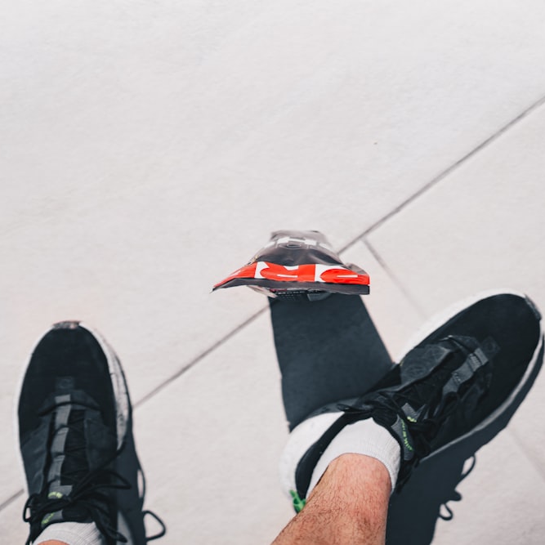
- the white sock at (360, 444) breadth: 74 millimeters.
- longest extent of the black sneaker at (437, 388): 301 millimeters.
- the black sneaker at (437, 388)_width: 117 millimeters.
